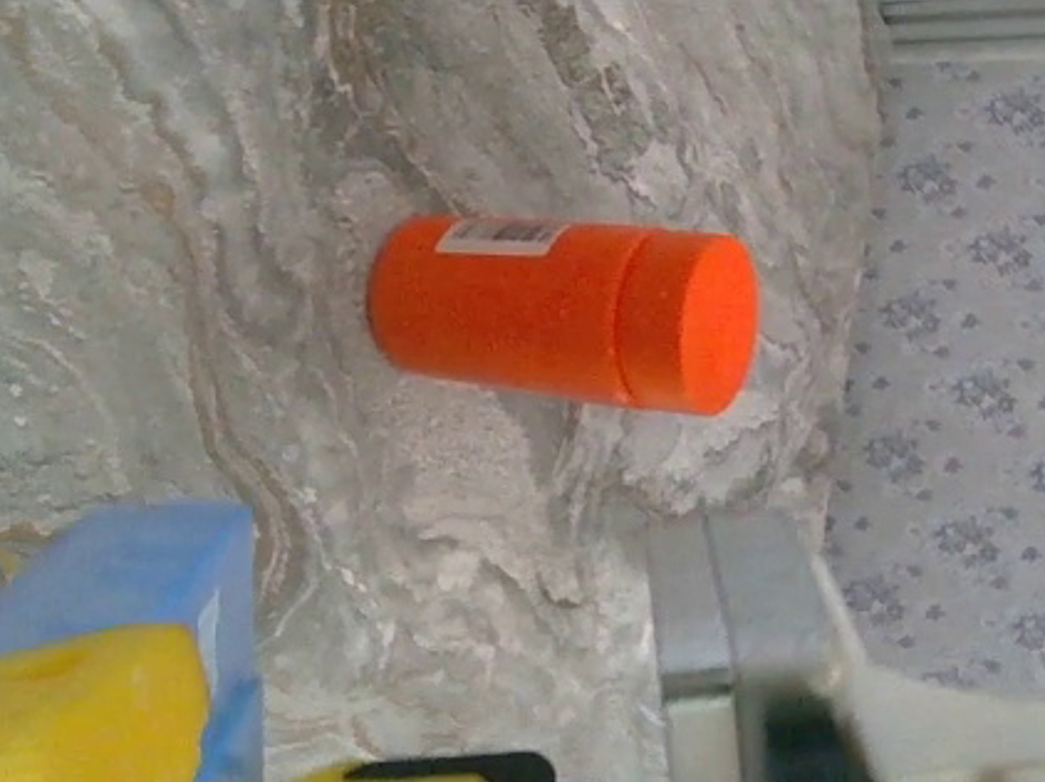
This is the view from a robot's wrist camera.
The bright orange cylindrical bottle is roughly 49mm across.
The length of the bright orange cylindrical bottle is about 120mm.
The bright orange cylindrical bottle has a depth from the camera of 265mm.
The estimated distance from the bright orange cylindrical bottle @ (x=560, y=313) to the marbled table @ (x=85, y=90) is 125mm.
